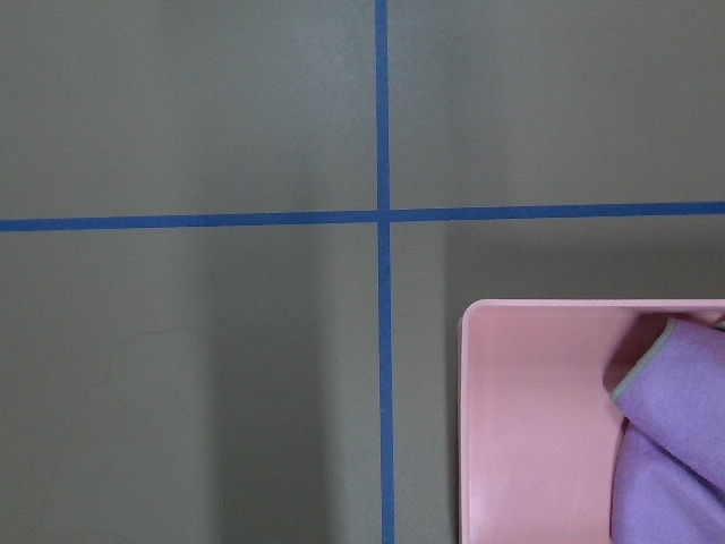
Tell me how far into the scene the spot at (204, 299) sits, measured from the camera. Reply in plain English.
It's 43.4 centimetres away.
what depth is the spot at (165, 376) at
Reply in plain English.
It's roughly 43.2 centimetres from the lens.
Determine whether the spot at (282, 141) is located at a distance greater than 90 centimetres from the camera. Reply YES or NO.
NO.
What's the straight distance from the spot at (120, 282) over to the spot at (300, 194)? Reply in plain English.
I get 16.8 centimetres.
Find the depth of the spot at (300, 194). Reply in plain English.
Its depth is about 43.6 centimetres.
